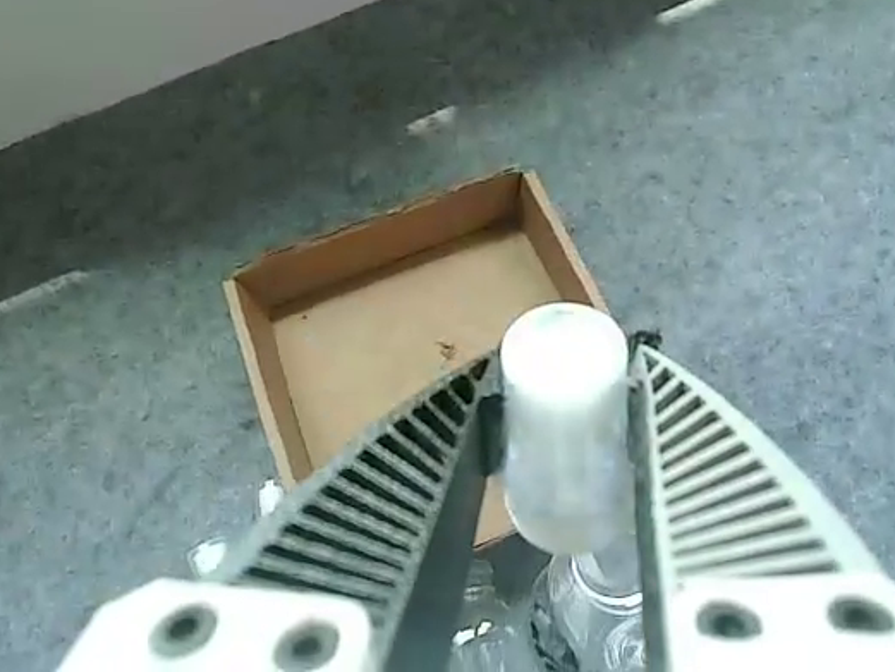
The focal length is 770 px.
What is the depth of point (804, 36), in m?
0.479
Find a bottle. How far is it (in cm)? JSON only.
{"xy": [492, 641], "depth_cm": 32.5}
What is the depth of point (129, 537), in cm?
34.6
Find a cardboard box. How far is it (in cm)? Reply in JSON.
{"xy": [351, 318], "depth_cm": 39.2}
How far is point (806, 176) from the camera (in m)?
0.435
